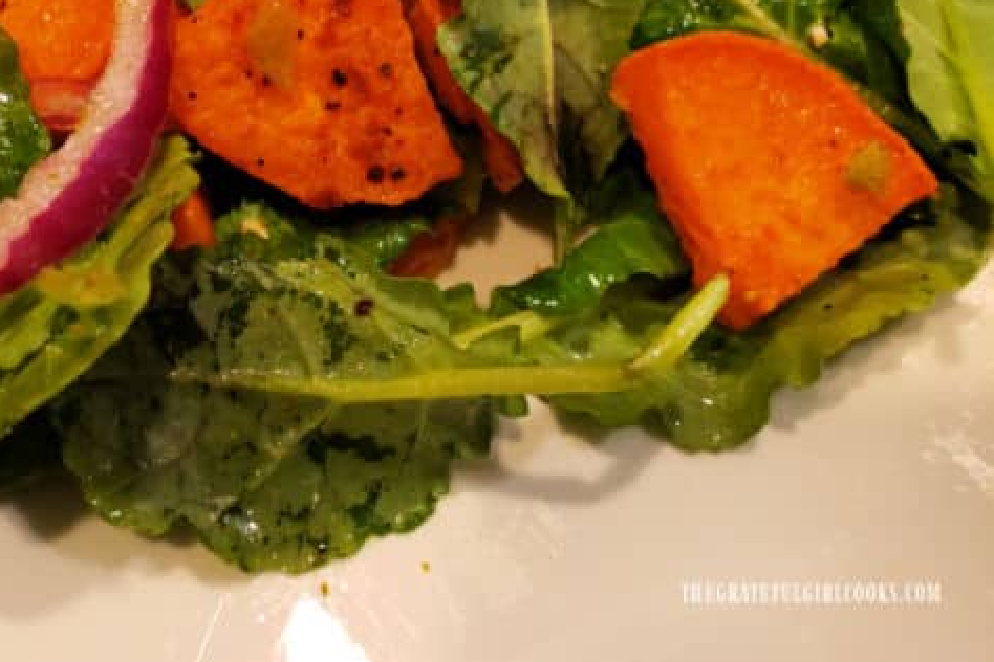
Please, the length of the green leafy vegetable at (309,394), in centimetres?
about 8.3 centimetres
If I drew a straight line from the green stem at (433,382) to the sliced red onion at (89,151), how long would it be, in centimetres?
about 5.1 centimetres
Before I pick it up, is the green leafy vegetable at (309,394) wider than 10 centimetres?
no
